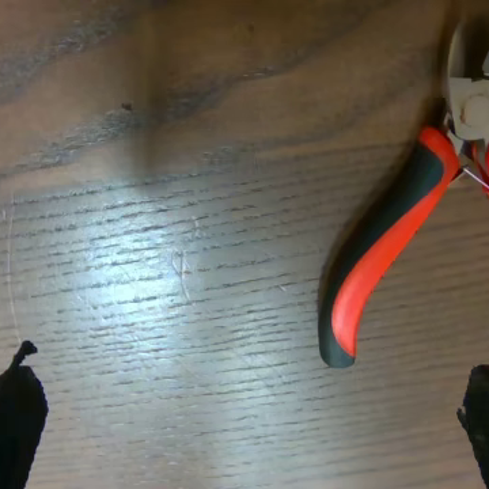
**Question:** How far are you from the pliers? Measure from the fingertips. Use centimeters.
**Answer:** 8.6 centimeters

